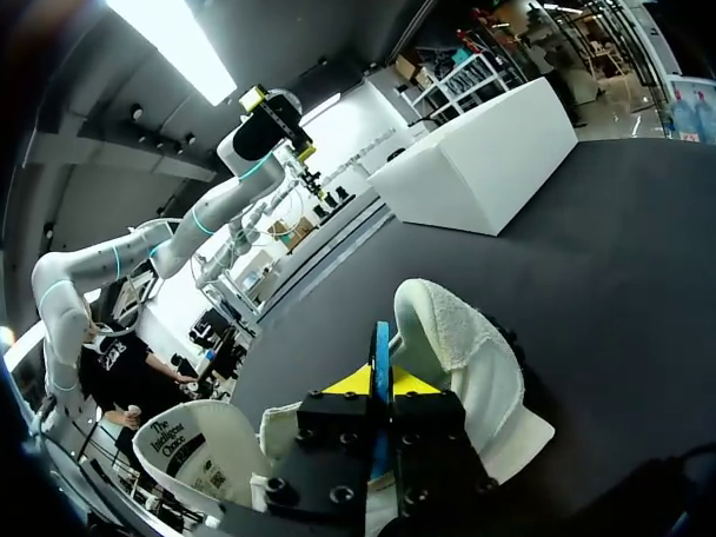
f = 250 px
how much further back is the spot at column 242, row 171 compared to the spot at column 525, row 164
Report lengths in millimetres. Roughly is fine.
Answer: Close to 210mm.
For this image, determine the depth of the spot at column 225, row 264. Report lengths in millimetres. Roughly is fine.
Answer: Close to 1660mm.
Range to the spot at column 535, row 168? Report lengths in millimetres. Roughly is fine.
Answer: Depth: 269mm.
In terms of distance to the camera, which is greater: the spot at column 300, row 296 or the spot at column 459, row 206?
Answer: The spot at column 300, row 296.
